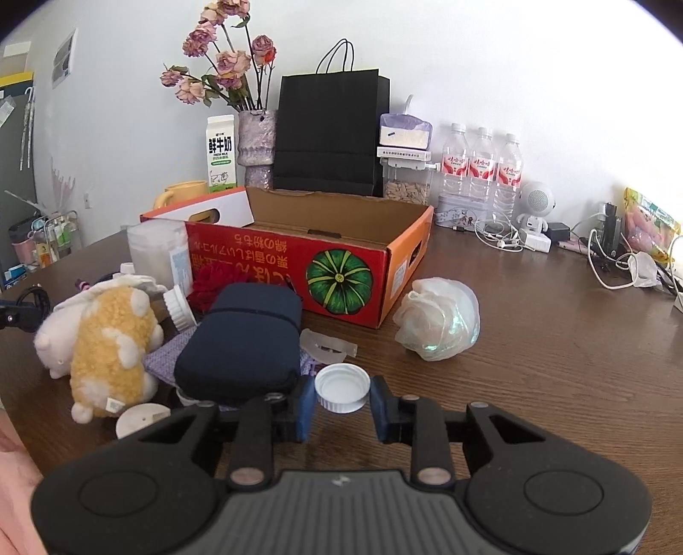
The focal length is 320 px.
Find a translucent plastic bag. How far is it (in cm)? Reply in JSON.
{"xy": [437, 316], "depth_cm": 20.4}
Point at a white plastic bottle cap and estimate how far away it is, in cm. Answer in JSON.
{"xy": [342, 386], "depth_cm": 13.4}
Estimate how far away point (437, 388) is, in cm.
21.1
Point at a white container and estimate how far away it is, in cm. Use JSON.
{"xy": [157, 243], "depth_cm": 23.7}
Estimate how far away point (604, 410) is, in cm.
18.0
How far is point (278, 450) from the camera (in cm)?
16.2
